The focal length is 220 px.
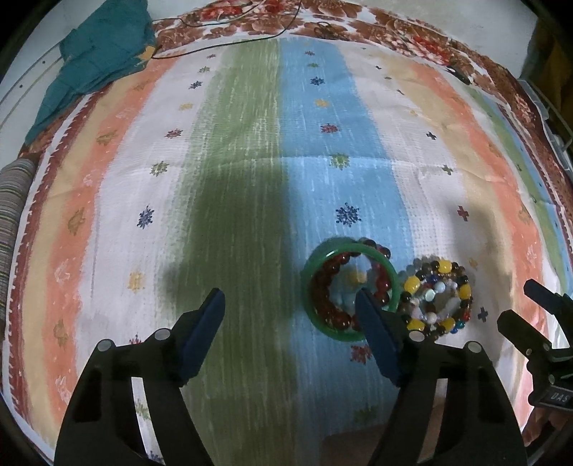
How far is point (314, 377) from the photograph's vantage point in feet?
0.46

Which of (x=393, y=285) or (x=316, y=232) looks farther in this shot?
(x=316, y=232)

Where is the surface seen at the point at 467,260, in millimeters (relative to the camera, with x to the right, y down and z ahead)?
(185, 25, 175)

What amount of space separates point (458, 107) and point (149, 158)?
0.54 m

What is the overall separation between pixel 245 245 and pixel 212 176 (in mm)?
79

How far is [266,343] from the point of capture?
146 millimetres

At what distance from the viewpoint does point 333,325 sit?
0.15 m

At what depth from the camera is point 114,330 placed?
0.14m

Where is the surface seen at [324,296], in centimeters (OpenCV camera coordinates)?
(2.5, 4.4, 15.8)

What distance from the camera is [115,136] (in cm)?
22.0

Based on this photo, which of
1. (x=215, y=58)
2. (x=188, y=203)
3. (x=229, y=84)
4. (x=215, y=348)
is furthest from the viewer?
(x=215, y=58)

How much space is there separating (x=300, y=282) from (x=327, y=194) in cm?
8.3

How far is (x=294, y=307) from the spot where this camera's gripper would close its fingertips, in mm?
33

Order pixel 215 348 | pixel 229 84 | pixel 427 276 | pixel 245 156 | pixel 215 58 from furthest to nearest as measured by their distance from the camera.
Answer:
pixel 215 58
pixel 229 84
pixel 245 156
pixel 427 276
pixel 215 348

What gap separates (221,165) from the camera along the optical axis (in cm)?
20.3

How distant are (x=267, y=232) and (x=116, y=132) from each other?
0.28 metres

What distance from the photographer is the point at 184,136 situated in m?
0.22

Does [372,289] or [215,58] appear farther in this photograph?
[215,58]

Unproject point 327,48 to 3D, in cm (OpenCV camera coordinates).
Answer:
(7.8, -39.5, 33.3)

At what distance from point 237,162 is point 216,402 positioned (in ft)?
0.70

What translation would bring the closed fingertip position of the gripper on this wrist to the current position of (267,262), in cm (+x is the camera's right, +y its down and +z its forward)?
(-1.8, -1.5, 4.0)

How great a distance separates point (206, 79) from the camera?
0.27 metres

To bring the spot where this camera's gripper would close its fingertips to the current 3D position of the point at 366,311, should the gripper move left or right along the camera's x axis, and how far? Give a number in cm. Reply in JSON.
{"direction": "right", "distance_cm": 3.8}

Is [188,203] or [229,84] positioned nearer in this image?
[188,203]

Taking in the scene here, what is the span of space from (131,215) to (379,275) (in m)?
0.23

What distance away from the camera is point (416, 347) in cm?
6.5

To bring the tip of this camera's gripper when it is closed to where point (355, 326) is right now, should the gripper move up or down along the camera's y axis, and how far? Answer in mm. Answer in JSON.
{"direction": "down", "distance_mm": 29}
